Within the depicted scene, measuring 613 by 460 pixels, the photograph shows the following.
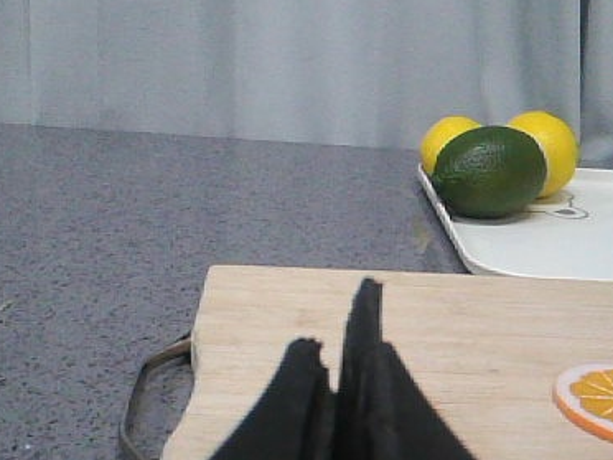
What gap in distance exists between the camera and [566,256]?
0.51m

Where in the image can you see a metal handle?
(147, 408)

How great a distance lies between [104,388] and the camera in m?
0.33

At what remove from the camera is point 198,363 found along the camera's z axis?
12.66 inches

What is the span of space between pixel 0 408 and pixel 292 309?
12.7 centimetres

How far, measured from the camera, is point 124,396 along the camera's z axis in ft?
1.06

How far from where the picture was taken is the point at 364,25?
0.74 m

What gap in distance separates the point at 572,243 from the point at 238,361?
297 mm

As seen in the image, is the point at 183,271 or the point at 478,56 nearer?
the point at 183,271

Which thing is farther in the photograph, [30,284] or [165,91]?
[165,91]

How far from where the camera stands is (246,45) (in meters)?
0.74

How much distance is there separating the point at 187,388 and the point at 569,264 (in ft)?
0.88

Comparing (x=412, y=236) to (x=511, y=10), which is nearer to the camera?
(x=412, y=236)

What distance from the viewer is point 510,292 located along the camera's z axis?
1.336 ft

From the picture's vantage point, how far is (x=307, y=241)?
51.1 cm

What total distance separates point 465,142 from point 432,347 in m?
0.25

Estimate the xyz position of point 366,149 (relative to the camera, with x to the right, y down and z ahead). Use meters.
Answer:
(0.058, -0.078, 0.772)

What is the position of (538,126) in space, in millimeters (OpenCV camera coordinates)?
(178, -80, 612)
